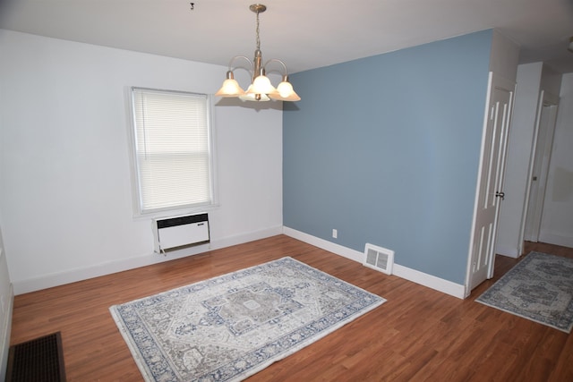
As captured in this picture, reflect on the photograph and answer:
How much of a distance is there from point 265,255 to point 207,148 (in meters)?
1.69

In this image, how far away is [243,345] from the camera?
93.1 inches

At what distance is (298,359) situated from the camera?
88.1 inches

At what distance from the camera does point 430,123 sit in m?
3.16

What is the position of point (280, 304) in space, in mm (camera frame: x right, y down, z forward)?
(-57, 1108, 2955)

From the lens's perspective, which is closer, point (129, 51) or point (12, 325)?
point (12, 325)

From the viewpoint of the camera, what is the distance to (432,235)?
3.26 metres

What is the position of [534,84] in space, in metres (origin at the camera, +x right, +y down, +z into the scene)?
(3.16, -1.36, 3.86)

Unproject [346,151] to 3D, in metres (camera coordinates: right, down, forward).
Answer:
(0.80, -0.53, 4.05)

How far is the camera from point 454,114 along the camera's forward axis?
2.98 m

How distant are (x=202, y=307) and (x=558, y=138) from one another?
18.1ft

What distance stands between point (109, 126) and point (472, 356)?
13.4 feet

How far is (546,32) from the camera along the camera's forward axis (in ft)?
8.92

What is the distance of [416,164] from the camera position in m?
3.32

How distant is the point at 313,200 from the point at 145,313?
2686mm

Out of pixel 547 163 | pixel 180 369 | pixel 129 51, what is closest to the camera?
pixel 180 369

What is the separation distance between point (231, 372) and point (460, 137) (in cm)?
287

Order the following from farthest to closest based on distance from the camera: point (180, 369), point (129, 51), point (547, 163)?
point (547, 163), point (129, 51), point (180, 369)

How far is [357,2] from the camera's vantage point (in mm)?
2148

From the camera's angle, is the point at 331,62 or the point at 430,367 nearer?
the point at 430,367

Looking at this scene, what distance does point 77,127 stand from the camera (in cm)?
324

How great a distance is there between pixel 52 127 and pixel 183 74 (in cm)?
156
